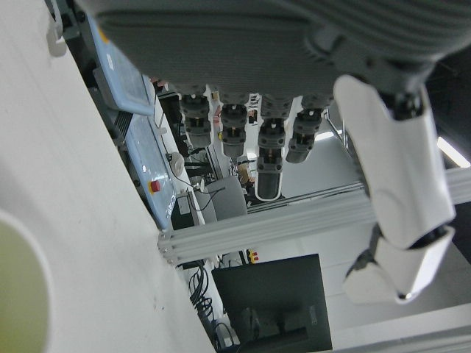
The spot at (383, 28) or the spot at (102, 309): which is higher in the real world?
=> the spot at (383, 28)
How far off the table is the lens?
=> 23.2 centimetres
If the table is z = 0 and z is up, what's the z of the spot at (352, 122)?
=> 25.6 centimetres
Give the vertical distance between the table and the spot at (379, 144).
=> 26.1 centimetres
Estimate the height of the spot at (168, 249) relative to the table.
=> 1.7 centimetres
